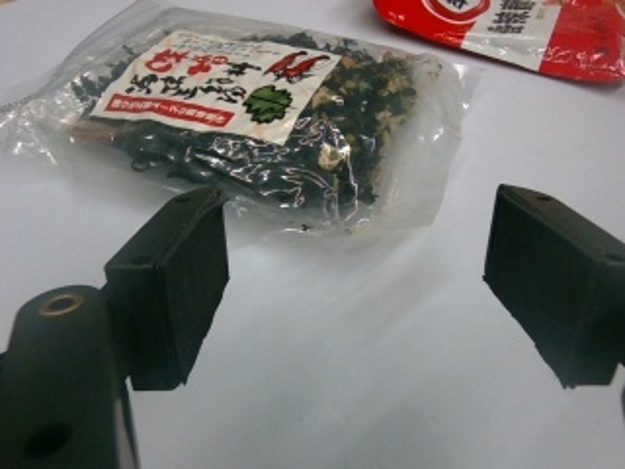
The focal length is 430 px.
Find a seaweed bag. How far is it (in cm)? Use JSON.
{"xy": [301, 118], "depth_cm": 21.9}
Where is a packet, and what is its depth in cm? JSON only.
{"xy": [557, 36], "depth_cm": 30.7}
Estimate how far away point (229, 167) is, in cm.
20.2
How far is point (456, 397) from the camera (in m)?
0.16
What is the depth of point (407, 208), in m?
0.21
